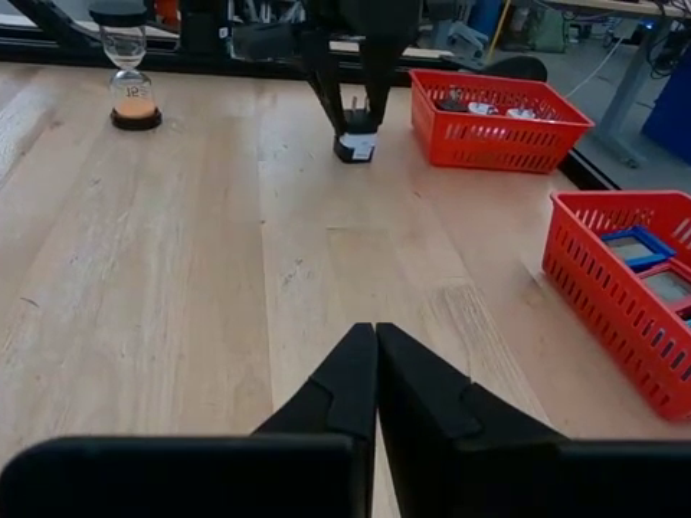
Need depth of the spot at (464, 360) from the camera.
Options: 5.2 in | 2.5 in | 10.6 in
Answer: 10.6 in
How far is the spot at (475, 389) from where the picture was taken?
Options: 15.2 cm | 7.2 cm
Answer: 7.2 cm
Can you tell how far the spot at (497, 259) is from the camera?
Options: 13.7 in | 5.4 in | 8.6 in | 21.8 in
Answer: 13.7 in
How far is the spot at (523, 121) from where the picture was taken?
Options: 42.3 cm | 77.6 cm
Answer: 42.3 cm
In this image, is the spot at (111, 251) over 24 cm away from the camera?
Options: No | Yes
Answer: Yes
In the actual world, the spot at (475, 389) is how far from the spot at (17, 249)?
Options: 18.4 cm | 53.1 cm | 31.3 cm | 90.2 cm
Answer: 31.3 cm
